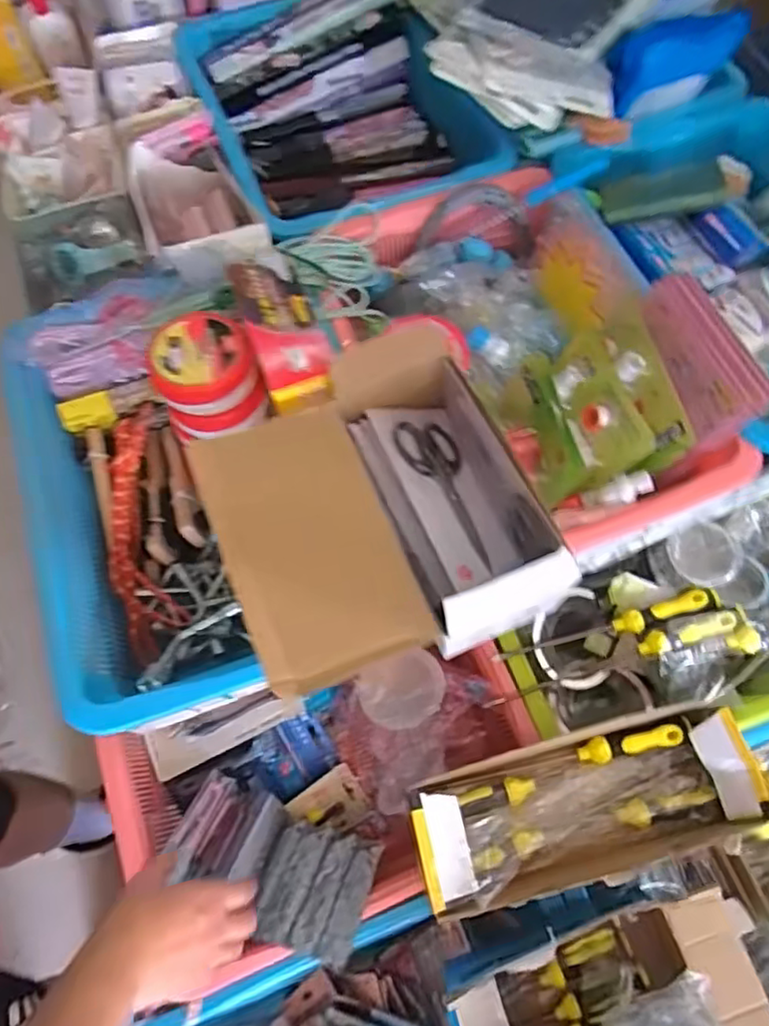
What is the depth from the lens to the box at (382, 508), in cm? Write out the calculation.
Edges: (233, 593), (512, 453)
Real size across the view ≈ 23.3 cm
Apparent size = √((512 − 233)² + (593 − 453)²) = 312 px
Focal length ≈ 630 px
Depth = focal length × real size / apparent size = 630 × 23.3 / 312 = 47.0 cm
